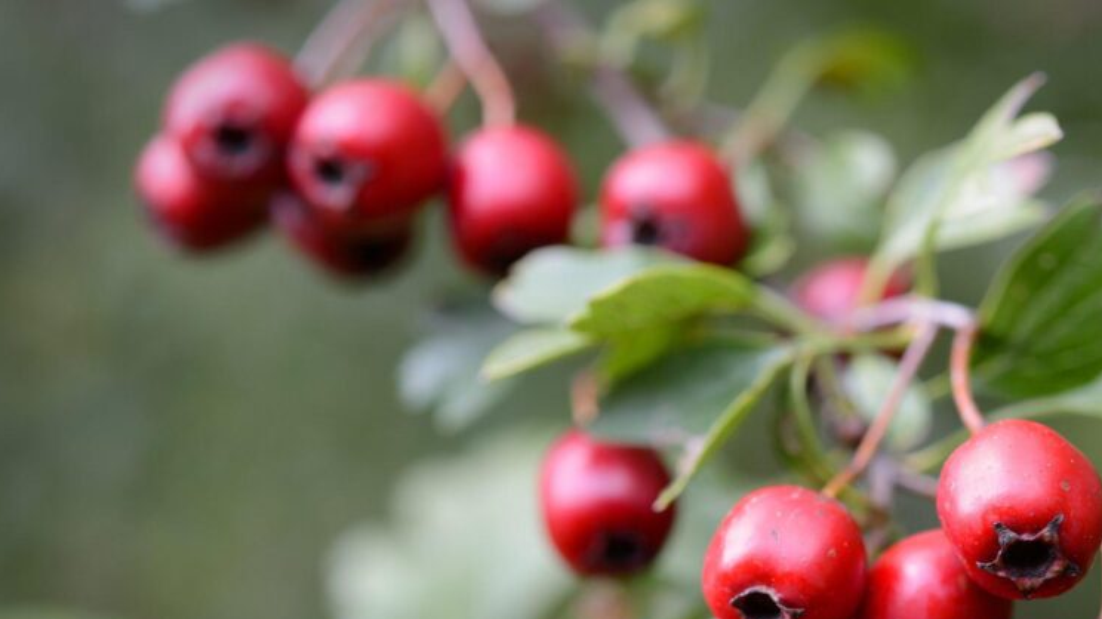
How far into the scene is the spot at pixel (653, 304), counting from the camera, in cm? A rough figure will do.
13
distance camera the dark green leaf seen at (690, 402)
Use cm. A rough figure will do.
14
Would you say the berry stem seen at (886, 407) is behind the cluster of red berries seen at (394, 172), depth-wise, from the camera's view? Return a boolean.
false
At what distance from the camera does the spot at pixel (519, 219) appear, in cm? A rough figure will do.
16
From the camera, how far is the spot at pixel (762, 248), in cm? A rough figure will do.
16
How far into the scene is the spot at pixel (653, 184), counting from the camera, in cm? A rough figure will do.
15
